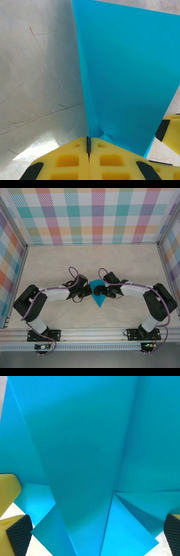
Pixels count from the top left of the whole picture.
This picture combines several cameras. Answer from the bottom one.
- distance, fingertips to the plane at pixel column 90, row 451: 0.04 meters
